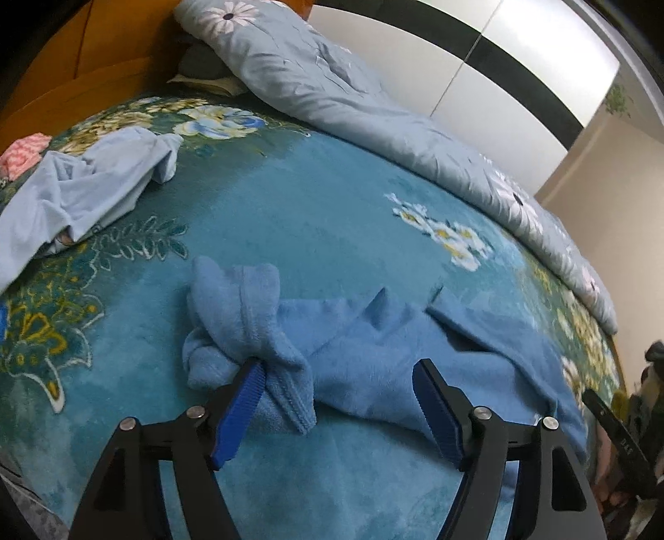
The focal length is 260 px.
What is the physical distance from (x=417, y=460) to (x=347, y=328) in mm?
121

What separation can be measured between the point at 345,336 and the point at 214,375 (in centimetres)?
10.0

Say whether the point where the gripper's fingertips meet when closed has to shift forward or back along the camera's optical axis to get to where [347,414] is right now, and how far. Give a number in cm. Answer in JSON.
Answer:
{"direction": "forward", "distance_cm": 3.4}

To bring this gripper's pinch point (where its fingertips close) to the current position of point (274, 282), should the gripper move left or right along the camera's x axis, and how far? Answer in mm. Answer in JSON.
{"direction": "left", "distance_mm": 37}

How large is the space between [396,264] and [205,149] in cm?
32.5

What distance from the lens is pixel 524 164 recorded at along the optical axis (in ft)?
4.39

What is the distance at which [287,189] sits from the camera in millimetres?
304

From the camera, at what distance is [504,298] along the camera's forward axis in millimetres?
347

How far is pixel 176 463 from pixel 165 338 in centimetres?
12.5

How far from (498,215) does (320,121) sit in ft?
1.58

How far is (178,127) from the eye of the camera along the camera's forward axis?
1.067 feet

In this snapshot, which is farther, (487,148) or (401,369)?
(487,148)

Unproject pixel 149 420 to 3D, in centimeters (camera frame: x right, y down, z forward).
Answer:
(-11.5, 8.0, 11.0)

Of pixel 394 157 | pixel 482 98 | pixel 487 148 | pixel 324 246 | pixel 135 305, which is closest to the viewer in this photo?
pixel 135 305

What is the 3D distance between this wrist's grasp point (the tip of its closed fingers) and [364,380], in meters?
0.04

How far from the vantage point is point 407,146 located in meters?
0.48

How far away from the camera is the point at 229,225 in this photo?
0.23m

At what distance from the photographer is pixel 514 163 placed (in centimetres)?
136.8

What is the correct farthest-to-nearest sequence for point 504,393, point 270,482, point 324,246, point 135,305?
point 324,246 → point 504,393 → point 135,305 → point 270,482

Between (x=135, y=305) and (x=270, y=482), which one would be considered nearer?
(x=270, y=482)

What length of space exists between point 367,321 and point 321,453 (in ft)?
0.36

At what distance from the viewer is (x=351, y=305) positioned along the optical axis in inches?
8.14

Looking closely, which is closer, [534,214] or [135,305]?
[135,305]

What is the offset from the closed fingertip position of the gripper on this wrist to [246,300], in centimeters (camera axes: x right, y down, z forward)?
(-4.9, -3.0, 0.4)

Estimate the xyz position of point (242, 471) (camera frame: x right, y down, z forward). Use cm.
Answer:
(-5.6, 10.8, 11.7)

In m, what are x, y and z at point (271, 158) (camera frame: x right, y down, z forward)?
(-0.099, -0.204, 0.343)

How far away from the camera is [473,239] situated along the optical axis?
428 millimetres
